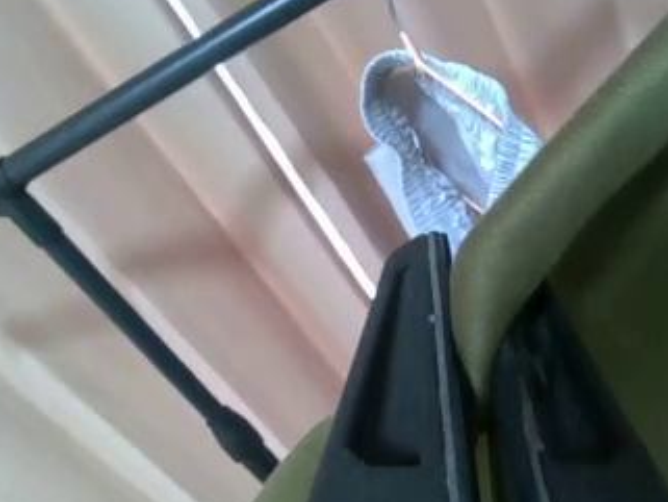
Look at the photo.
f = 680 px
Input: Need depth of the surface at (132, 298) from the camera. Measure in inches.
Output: ~31.6 in
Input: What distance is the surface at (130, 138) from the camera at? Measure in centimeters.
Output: ~73.9 cm
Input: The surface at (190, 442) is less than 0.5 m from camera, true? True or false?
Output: False
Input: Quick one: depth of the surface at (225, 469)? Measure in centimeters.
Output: ~97.2 cm
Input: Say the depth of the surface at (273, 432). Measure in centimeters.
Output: ~93.8 cm
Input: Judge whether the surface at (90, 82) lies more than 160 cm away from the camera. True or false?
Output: False
